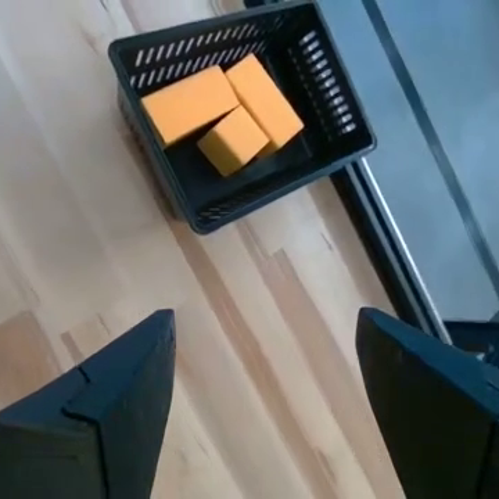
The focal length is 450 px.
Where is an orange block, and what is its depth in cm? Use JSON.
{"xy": [197, 99], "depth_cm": 27.9}
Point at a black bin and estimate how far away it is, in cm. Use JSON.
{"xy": [277, 32], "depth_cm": 32.0}
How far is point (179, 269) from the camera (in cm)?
29.4
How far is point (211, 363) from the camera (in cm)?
29.6
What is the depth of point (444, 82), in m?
1.941
